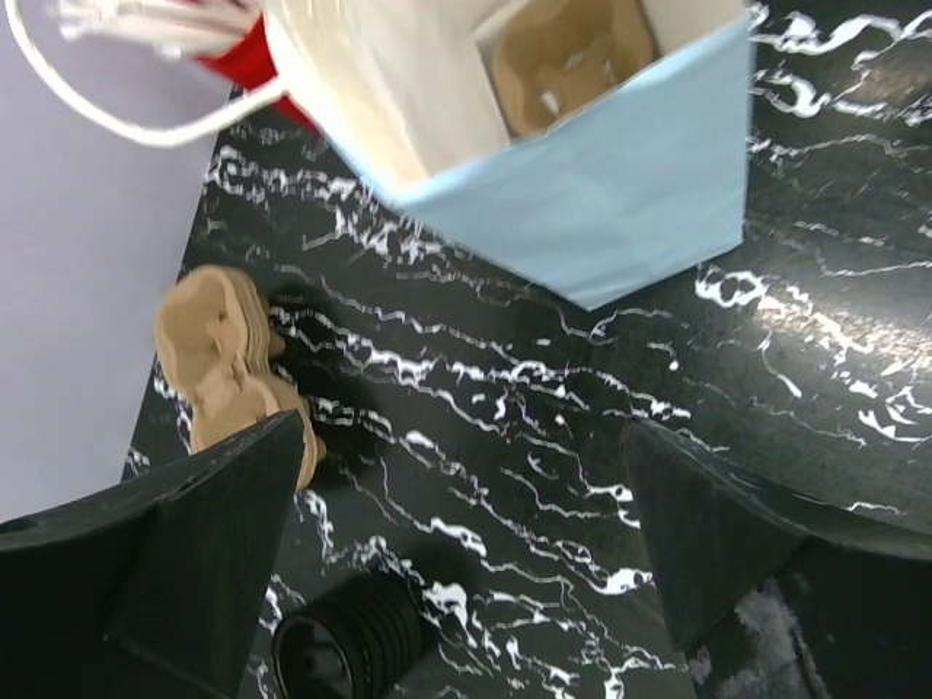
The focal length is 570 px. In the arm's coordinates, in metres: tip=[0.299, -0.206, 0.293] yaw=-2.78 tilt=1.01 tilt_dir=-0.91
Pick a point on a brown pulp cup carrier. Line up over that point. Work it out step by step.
Brown pulp cup carrier: at (564, 51)
Going straight down, the gripper lands at: (633, 410)
Gap right in the picture ≈ -0.043 m
Gap up in the picture ≈ 0.266 m
Picture right, in the arm's axes = (cos(yaw), sin(yaw)) = (cos(-2.78), sin(-2.78)) = (-0.935, -0.354)
Picture up, in the arm's axes = (-sin(yaw), cos(yaw)) = (0.354, -0.935)
Move = gap right × picture right + gap up × picture up = -0.043 × (-0.935, -0.354) + 0.266 × (0.354, -0.935) = (0.134, -0.233) m
New position = tip + move = (0.299, -0.206) + (0.134, -0.233) = (0.433, -0.439) m
Distance to move = √(0.134² + (-0.233)²) = 0.269 m
Lined up to begin with (within 0.02 m)? 0.269 ≥ 0.02, so no
